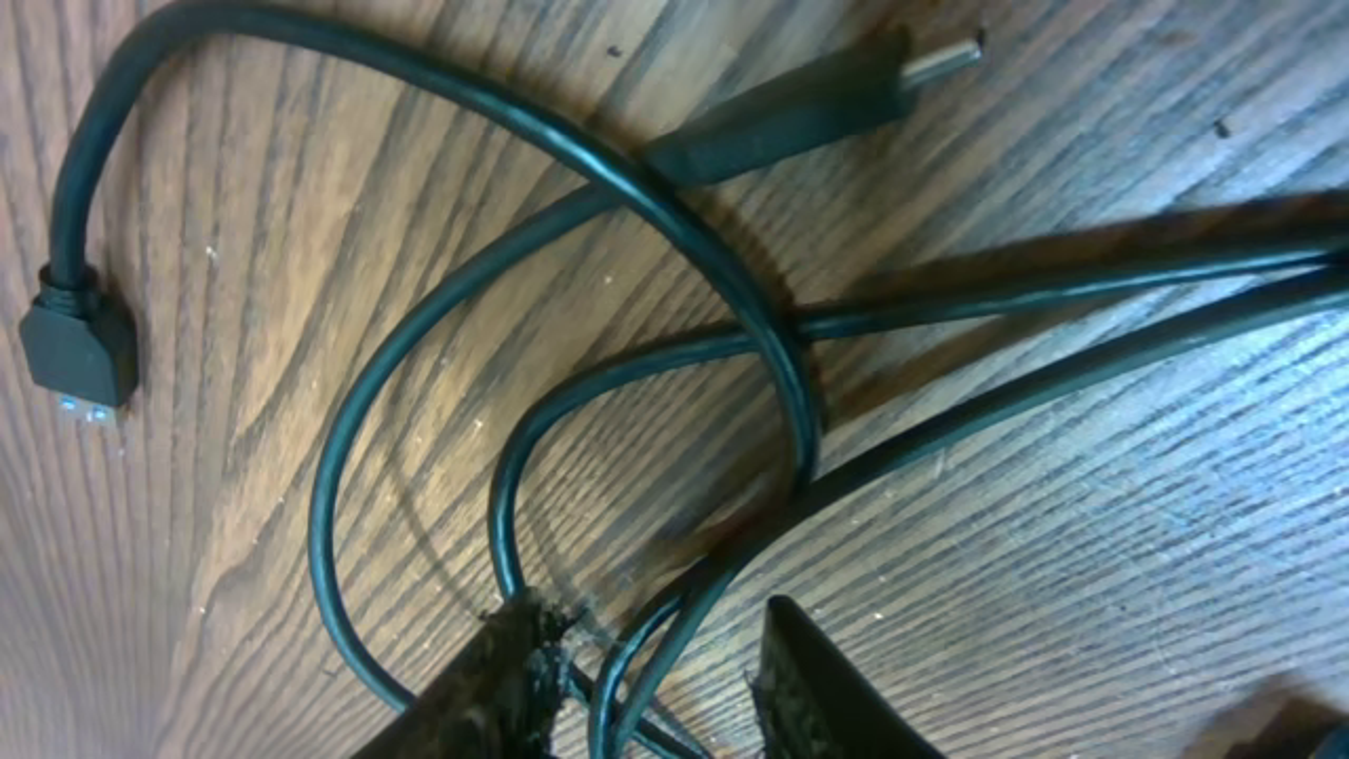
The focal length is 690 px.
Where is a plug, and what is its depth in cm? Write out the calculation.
Location: (850, 93)
Edges: (655, 167), (981, 42)
Size in the image = sqrt((981 - 655)^2 + (167 - 42)^2) = 349 px
Actual size: about 3.6 cm
Distance from the camera = focal length * actual size / size in the image = 690 * 3.6 / 349 = 7.1 cm
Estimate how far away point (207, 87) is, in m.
0.103
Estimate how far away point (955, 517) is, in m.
0.102
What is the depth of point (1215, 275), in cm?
7.1
